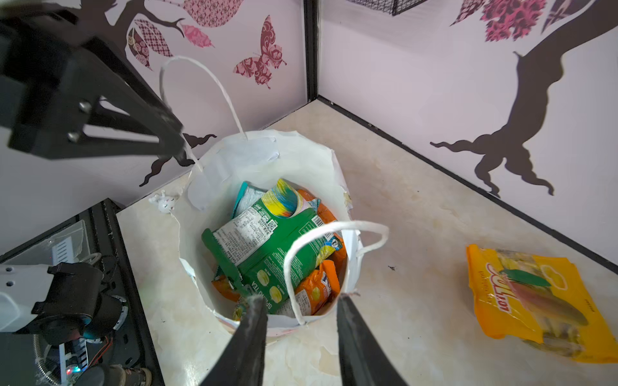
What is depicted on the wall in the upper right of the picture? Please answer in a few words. A tree with pink foliage
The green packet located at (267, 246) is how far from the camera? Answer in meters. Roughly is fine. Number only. 0.28
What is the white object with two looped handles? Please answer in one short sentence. It is an open bag.
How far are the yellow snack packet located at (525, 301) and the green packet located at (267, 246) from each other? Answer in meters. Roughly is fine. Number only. 0.38
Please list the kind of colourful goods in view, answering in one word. Packets
